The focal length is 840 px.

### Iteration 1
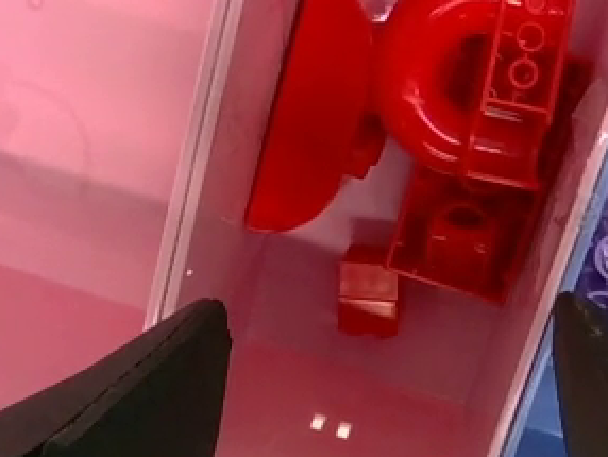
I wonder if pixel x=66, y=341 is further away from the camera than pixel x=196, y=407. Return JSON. {"result": true}
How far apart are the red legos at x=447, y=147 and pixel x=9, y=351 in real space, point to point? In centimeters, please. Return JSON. {"result_cm": 11.9}
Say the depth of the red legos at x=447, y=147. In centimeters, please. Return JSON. {"result_cm": 18.5}
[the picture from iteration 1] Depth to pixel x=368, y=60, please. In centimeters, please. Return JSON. {"result_cm": 19.0}
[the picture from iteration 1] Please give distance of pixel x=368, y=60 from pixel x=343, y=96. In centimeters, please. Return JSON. {"result_cm": 1.0}

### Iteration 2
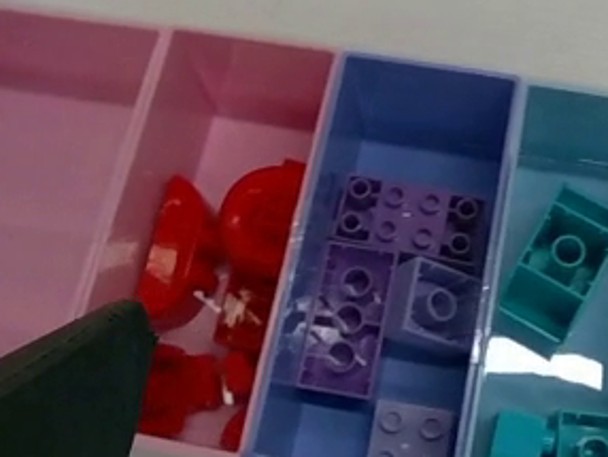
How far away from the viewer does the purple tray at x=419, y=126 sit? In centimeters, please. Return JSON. {"result_cm": 37.7}

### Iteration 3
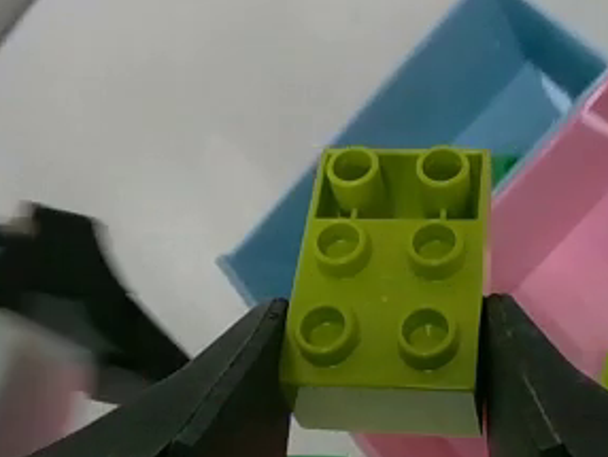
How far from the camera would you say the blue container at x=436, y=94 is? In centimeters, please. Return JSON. {"result_cm": 35.8}
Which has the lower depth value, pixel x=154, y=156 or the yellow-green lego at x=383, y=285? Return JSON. {"result": "yellow-green lego at x=383, y=285"}
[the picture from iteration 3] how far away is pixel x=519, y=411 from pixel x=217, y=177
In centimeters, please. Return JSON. {"result_cm": 39.2}

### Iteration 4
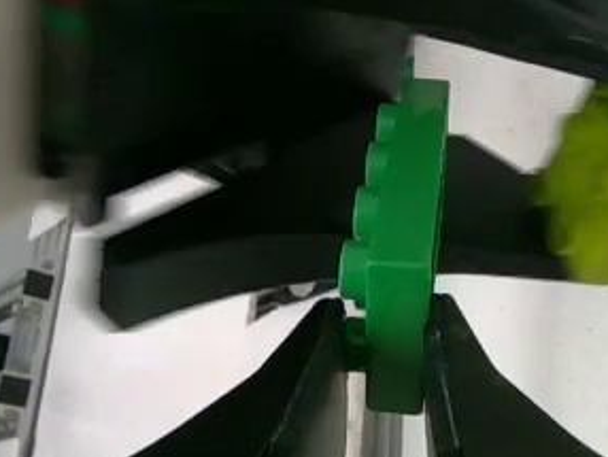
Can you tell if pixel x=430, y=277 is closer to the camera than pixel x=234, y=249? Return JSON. {"result": true}
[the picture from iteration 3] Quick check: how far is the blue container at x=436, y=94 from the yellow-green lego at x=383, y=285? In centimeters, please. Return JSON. {"result_cm": 23.7}

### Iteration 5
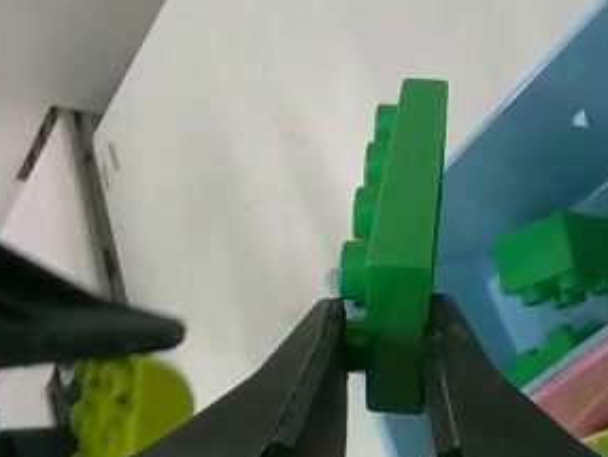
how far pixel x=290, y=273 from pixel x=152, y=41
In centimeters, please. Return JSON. {"result_cm": 25.9}
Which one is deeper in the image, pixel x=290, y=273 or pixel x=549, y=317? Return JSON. {"result": "pixel x=290, y=273"}
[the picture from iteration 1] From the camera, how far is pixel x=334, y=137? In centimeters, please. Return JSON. {"result_cm": 19.6}
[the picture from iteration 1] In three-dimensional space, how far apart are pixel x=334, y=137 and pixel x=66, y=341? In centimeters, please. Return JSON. {"result_cm": 9.1}
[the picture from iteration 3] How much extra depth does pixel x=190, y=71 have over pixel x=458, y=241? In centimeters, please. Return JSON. {"result_cm": 37.8}
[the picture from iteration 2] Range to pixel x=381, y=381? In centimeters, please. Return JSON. {"result_cm": 36.0}
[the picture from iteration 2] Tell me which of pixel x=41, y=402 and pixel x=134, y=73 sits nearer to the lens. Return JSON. {"result": "pixel x=41, y=402"}
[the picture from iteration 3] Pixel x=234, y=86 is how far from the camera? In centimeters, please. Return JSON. {"result_cm": 48.7}
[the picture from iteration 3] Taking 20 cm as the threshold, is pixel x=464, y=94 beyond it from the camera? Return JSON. {"result": true}
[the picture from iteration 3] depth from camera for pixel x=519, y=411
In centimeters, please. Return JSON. {"result_cm": 9.2}
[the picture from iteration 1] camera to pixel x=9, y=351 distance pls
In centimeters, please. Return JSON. {"result_cm": 21.9}
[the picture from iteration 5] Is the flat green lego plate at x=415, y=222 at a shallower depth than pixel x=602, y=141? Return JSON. {"result": true}
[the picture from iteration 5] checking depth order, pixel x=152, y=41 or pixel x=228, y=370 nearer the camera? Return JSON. {"result": "pixel x=228, y=370"}
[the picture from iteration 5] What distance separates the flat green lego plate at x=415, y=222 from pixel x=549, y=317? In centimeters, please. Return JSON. {"result_cm": 17.6}
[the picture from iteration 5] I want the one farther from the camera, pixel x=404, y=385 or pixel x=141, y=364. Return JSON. {"result": "pixel x=141, y=364"}
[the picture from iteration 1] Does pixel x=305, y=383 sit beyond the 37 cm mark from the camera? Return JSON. {"result": false}
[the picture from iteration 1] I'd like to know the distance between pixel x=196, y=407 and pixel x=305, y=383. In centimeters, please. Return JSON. {"result_cm": 10.4}
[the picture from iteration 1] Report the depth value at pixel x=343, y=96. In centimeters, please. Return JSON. {"result_cm": 19.3}
